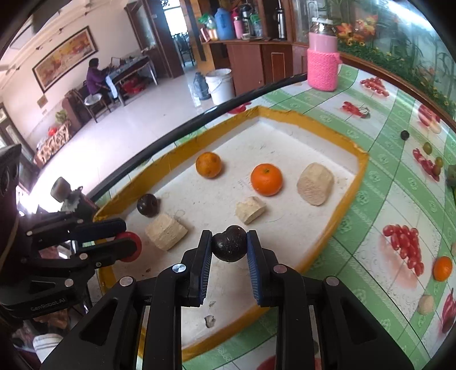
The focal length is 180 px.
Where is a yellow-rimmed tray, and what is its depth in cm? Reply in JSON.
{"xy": [360, 168], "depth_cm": 15.1}
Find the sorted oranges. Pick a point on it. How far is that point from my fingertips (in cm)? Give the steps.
Where the fingertips would meet: pixel (228, 238), depth ≈ 12.9 cm
Sorted oranges: pixel (266, 179), depth ≈ 17.6 cm
Ahead = object depth - fingertip depth = 17.6 - 12.9 = 4.7 cm
Right of the fingertips ≈ 4.0 cm
Down from the fingertips ≈ -4.7 cm
Distance = sqrt(ahead^2 + right^2 + down^2) = sqrt(4.7^2 + 4.0^2 + (-4.7)^2) = 7.8 cm
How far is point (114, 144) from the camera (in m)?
1.88
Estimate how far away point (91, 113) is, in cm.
261.0
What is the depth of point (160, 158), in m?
0.20
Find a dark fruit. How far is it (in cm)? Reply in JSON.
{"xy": [229, 247], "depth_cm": 11.2}
